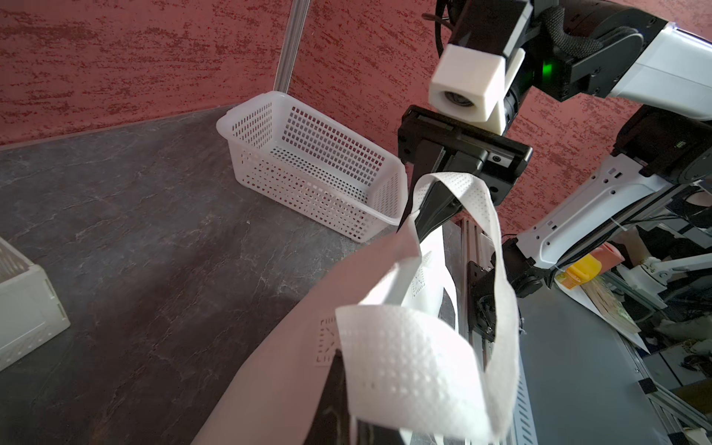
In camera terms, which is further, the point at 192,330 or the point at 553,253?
the point at 553,253

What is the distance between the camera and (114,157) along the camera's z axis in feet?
1.28

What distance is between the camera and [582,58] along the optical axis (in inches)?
7.81

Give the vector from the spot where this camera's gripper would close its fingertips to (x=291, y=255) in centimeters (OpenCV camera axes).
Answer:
(-10.3, 0.4, 32.1)

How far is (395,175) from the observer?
1.944 feet

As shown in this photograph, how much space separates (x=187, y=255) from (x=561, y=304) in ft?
3.01

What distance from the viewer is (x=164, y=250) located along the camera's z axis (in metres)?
0.33

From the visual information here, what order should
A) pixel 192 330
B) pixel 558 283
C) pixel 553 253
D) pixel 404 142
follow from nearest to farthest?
pixel 404 142 < pixel 192 330 < pixel 553 253 < pixel 558 283

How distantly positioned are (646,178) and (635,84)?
18.6 centimetres

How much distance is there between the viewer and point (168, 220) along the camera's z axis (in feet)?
1.19

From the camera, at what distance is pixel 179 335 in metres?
0.28

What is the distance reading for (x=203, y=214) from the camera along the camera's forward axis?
39.5cm

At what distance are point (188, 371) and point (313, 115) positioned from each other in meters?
0.51

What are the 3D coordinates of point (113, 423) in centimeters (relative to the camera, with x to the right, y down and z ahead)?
(-20.6, 16.3, 21.4)

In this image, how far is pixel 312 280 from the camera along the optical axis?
402 millimetres

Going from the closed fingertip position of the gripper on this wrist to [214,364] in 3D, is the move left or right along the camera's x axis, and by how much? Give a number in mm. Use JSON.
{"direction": "left", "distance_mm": 151}

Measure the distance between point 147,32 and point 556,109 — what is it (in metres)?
0.88

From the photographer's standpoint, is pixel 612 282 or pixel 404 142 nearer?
pixel 404 142

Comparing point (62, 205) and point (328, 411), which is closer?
point (328, 411)

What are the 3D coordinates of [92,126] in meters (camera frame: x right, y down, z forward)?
(-0.451, -0.153, 0.432)

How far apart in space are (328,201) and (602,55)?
1.161ft

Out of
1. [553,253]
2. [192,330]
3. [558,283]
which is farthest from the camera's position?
[558,283]

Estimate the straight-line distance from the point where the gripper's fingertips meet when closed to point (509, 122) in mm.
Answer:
232

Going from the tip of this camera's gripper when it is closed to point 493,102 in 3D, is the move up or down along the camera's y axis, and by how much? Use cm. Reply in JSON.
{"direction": "up", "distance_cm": 11.1}

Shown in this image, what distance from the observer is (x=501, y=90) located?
0.456 ft

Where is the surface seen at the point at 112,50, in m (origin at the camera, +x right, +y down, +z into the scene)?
(-0.386, -0.255, 0.399)

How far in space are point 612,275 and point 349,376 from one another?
4.819 ft
